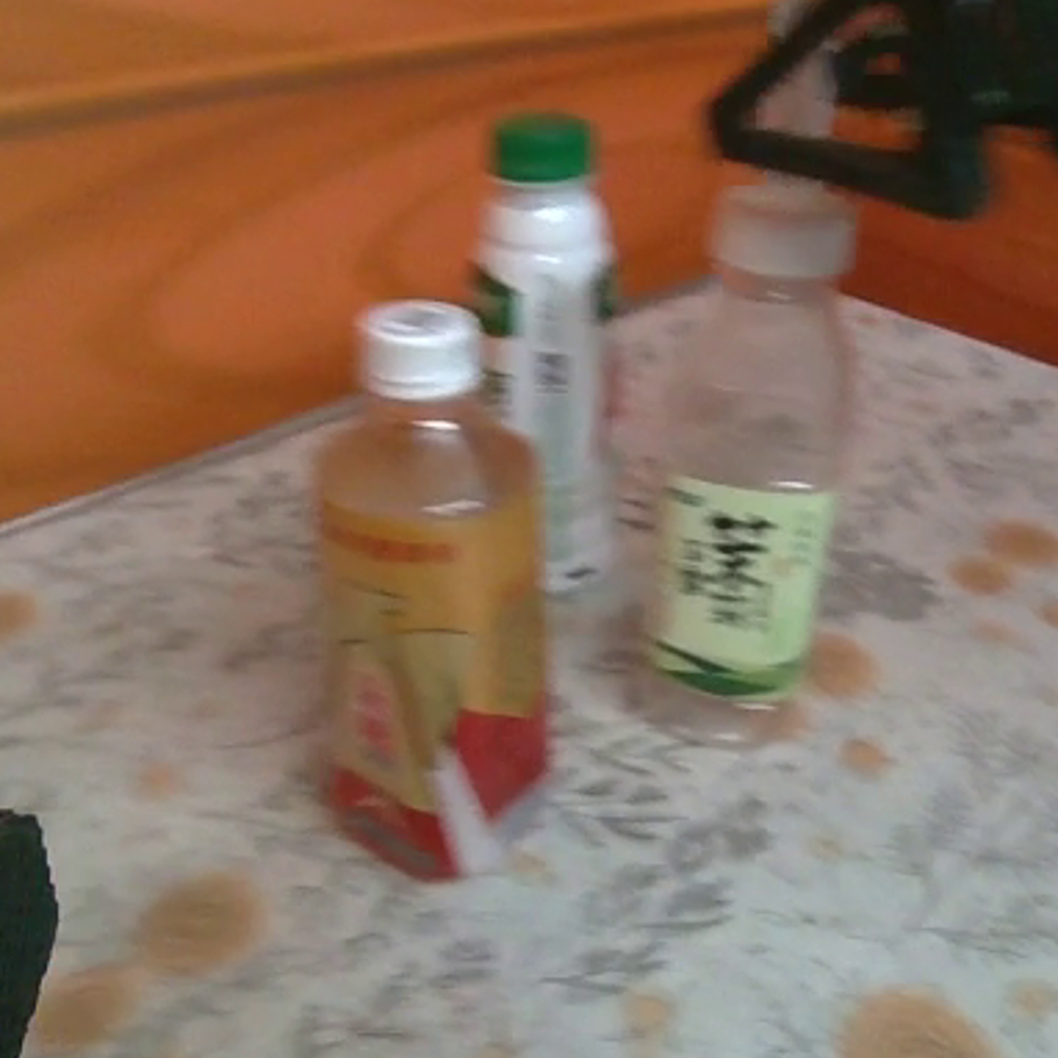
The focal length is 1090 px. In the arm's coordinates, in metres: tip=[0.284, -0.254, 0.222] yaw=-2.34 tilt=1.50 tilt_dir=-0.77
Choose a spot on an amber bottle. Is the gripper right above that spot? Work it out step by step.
Amber bottle: pixel (436, 635)
Going straight down, the gripper lands: below the picture
Error right in the picture ≈ -0.033 m
Error up in the picture ≈ 0.174 m
Picture right, in the arm's axes = (cos(yaw), sin(yaw)) = (cos(-2.34), sin(-2.34)) = (-0.696, -0.718)
Picture up, in the arm's axes = (-sin(yaw), cos(yaw)) = (0.718, -0.696)
Move = error right × picture right + error up × picture up = -0.033 × (-0.696, -0.718) + 0.174 × (0.718, -0.696) = (0.148, -0.097) m
New position = tip + move = (0.284, -0.254) + (0.148, -0.097) = (0.432, -0.351) m
Distance to move = √(0.148² + (-0.097)²) = 0.177 m
Lined up (within 0.02 m)? 0.177 ≥ 0.02, so no
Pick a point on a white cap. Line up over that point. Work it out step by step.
White cap: pixel (416, 344)
Going straight down, the gripper lands: below the picture
Error right in the picture ≈ -0.036 m
Error up in the picture ≈ 0.193 m
Picture right, in the arm's axes = (cos(yaw), sin(yaw)) = (cos(-2.34), sin(-2.34)) = (-0.696, -0.718)
Picture up, in the arm's axes = (-sin(yaw), cos(yaw)) = (0.718, -0.696)
Move = error right × picture right + error up × picture up = -0.036 × (-0.696, -0.718) + 0.193 × (0.718, -0.696) = (0.164, -0.108) m
New position = tip + move = (0.284, -0.254) + (0.164, -0.108) = (0.448, -0.362) m
Distance to move = √(0.164² + (-0.108)²) = 0.196 m
Lined up to begin with (within 0.02 m)? 0.196 ≥ 0.02, so no
